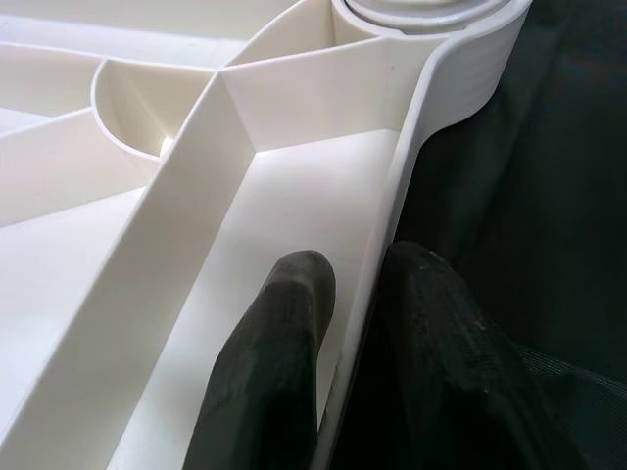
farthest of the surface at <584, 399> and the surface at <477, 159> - the surface at <477, 159>
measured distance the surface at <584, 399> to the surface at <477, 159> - 8 centimeters
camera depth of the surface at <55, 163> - 15 centimeters
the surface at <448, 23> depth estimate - 11 centimeters
